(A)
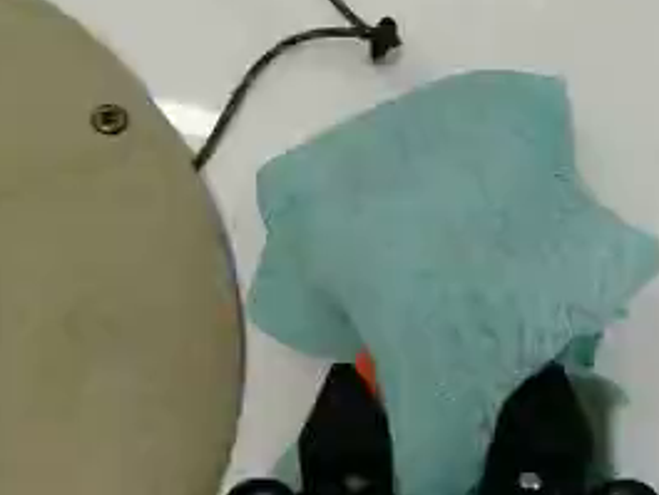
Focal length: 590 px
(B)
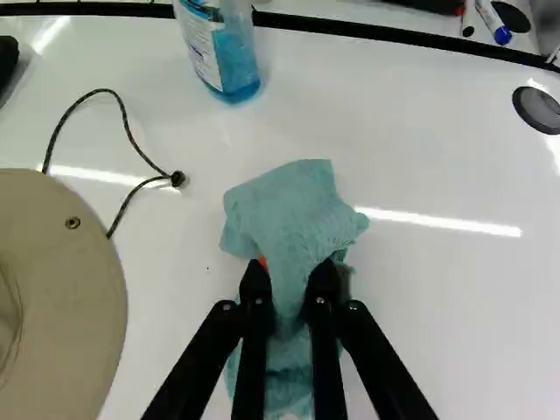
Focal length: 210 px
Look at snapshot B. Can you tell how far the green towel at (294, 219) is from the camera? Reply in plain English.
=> 5.8 inches from the camera.
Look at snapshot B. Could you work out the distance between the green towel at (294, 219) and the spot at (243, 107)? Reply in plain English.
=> 7.6 inches
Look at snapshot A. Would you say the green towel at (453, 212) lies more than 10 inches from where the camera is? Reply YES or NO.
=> NO
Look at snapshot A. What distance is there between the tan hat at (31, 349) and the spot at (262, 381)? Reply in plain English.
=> Best guess: 2.9 inches.
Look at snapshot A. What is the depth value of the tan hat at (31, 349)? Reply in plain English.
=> It's 8.3 inches away.
